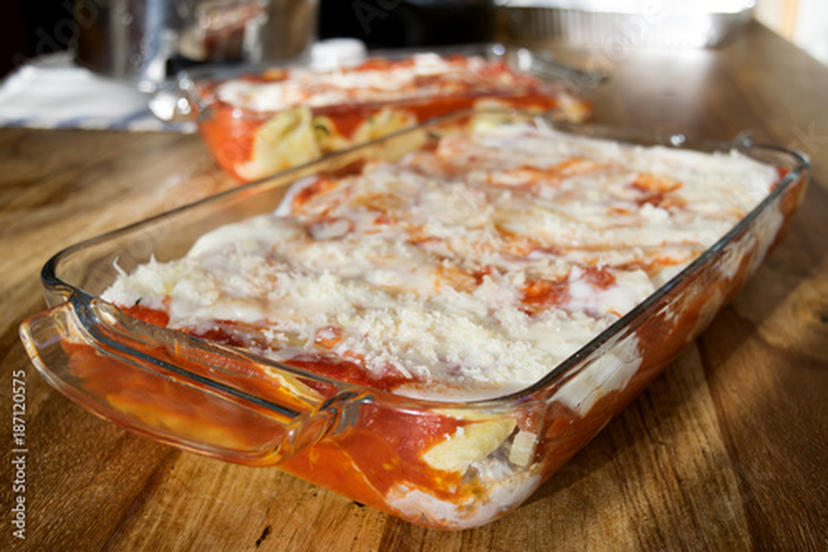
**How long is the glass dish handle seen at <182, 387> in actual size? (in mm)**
149 mm

